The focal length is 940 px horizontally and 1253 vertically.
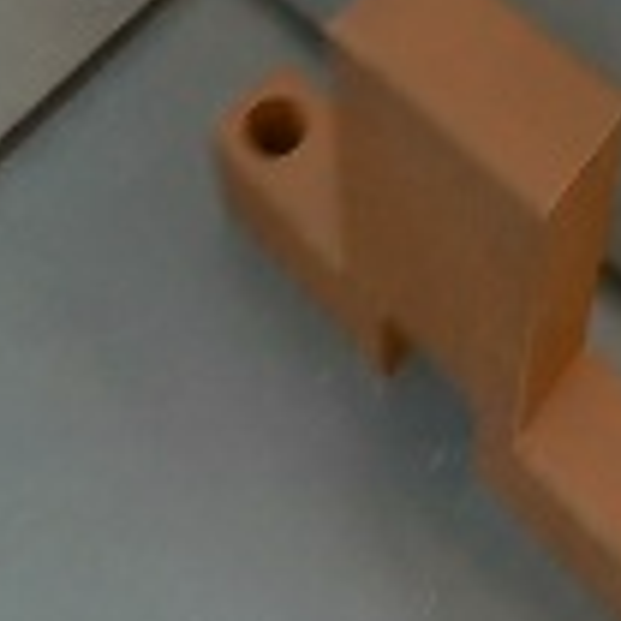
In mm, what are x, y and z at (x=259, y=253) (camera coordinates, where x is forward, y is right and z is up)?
(304, -16, 14)

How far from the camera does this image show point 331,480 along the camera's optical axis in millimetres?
268

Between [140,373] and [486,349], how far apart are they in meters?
0.116

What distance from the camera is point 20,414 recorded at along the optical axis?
288 mm

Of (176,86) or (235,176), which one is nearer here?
(235,176)

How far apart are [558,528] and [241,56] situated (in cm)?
17.6

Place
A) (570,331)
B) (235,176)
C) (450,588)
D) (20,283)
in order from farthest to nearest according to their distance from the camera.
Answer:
1. (20,283)
2. (235,176)
3. (450,588)
4. (570,331)

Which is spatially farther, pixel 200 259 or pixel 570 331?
pixel 200 259

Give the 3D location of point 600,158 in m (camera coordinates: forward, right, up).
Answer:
(0.186, 0.059, 0.023)

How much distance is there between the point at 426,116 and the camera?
0.190m

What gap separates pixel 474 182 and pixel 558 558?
97 millimetres

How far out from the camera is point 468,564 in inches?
9.99

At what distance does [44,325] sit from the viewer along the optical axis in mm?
300

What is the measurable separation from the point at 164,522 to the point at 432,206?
0.109 metres

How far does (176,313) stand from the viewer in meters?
0.297

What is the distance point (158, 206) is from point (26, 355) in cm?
5.4

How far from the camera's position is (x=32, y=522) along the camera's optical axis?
10.75 inches

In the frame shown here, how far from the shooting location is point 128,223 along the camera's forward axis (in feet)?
1.029

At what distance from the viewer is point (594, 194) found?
7.58 inches

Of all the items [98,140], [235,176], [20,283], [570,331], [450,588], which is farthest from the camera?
[98,140]

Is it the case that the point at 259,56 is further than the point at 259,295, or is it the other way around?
the point at 259,56

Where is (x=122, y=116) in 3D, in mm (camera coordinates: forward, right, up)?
(334, -65, 51)

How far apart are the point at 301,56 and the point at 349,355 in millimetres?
97
